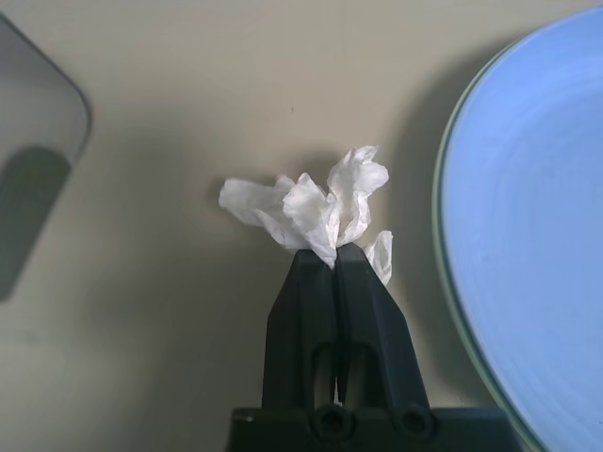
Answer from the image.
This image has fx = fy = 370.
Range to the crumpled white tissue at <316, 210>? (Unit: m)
Maybe 0.113 metres.
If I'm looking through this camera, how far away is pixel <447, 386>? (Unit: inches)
Somewhere near 5.1 inches.
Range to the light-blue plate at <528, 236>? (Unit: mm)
136 millimetres.
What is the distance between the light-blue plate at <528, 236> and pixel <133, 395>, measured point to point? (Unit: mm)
That's roughly 154 millimetres.
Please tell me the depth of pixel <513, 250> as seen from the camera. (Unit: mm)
It's 135 millimetres away.
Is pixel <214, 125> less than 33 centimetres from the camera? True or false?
true
